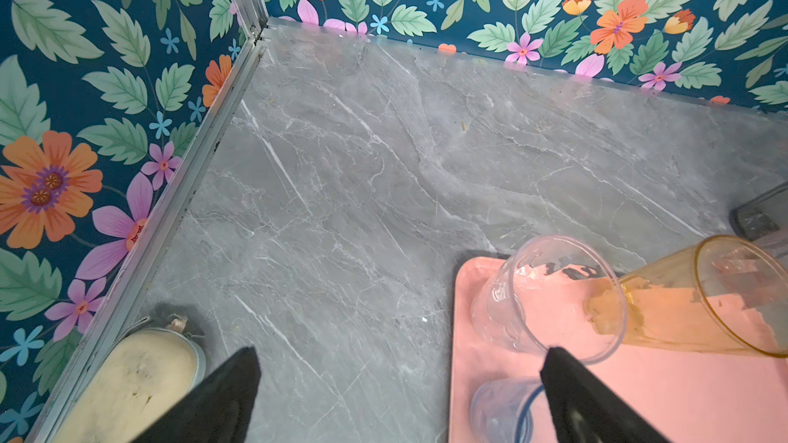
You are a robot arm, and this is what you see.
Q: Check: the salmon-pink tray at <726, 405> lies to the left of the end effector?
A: no
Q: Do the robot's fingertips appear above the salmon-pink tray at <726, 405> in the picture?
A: yes
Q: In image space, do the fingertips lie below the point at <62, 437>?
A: no
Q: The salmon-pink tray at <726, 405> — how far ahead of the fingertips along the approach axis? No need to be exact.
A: 0.12m
